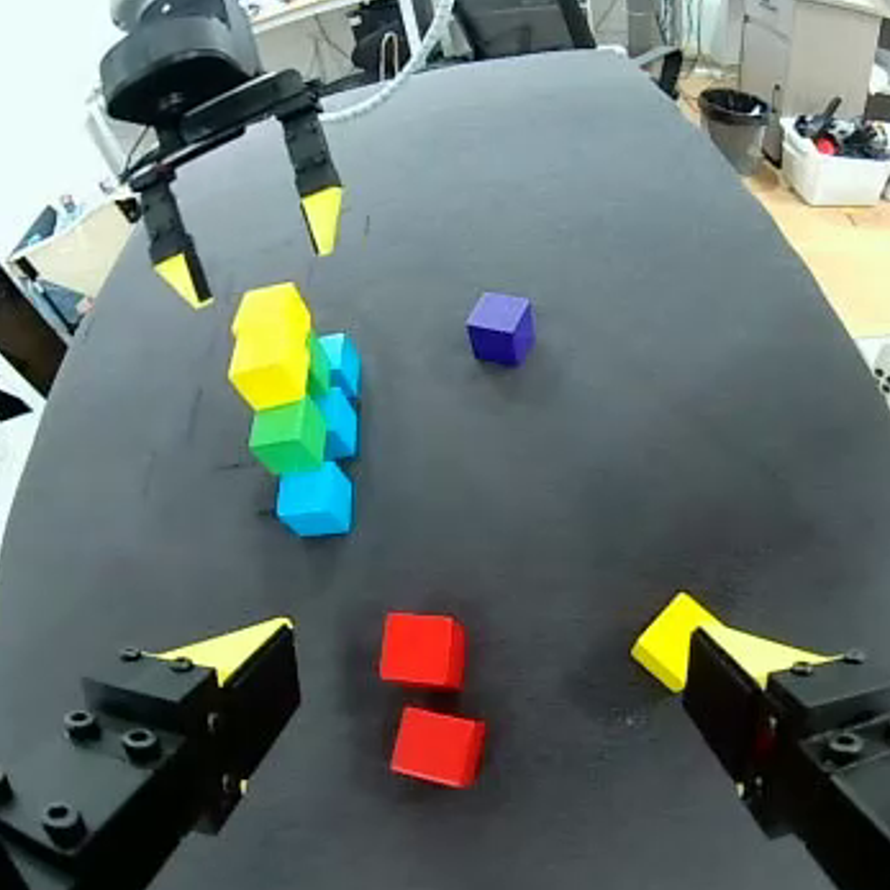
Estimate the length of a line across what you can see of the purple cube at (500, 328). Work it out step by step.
True size ~ 4.1 cm
Opposite edges: (500, 296), (500, 362)
Size in pixels = 362 - 296 = 66 px
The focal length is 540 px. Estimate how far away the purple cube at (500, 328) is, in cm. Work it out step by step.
Distance from the camera = focal length * true size / size in pixels = 540 * 4.1 / 66 = 33.5 cm
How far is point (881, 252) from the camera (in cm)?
141.2
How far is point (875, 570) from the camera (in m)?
0.23
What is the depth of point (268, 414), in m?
0.26
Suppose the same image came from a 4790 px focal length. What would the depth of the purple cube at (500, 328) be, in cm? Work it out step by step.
Distance from the camera = focal length * true size / size in pixels = 4790 * 4.1 / 66 = 297.6 cm
